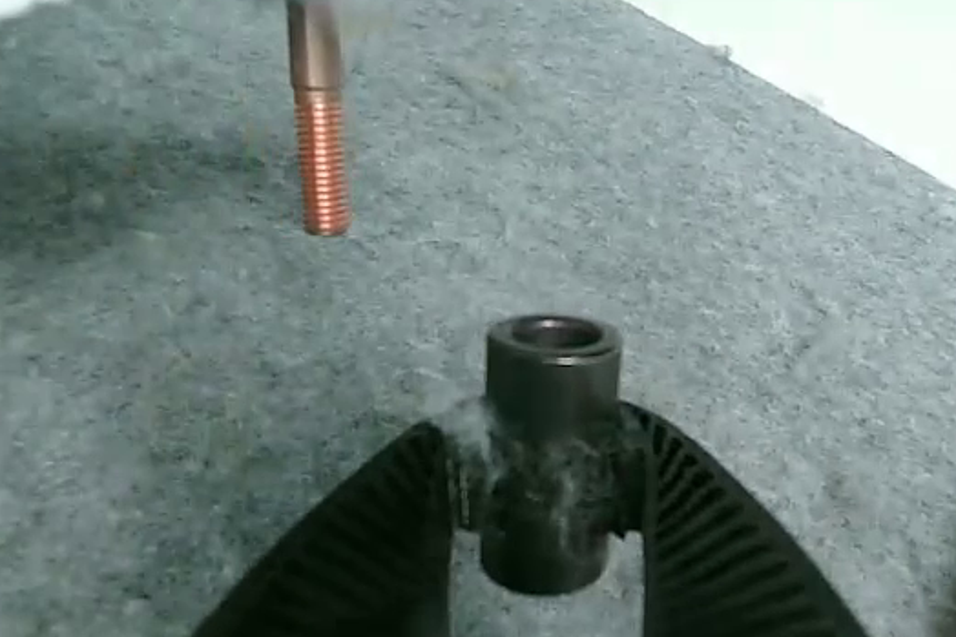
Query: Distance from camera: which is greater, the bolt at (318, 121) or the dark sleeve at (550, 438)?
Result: bolt
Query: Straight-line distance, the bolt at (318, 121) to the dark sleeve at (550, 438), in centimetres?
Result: 8.9
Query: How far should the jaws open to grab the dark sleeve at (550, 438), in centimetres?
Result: 2.6
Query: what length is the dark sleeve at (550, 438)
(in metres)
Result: 0.038
